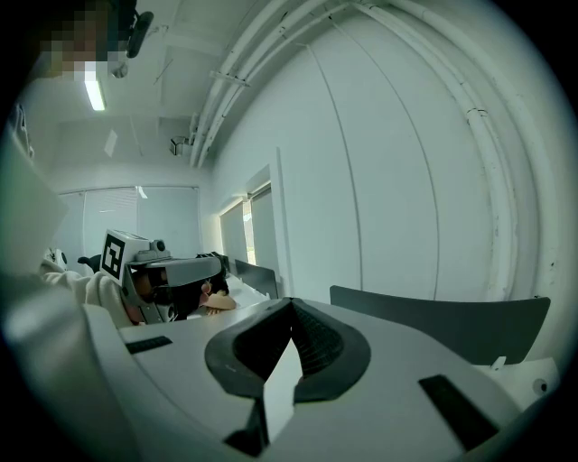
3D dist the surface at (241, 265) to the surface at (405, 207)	4.5 feet
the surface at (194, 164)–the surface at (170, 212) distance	3.5 feet
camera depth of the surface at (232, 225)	6.7 feet
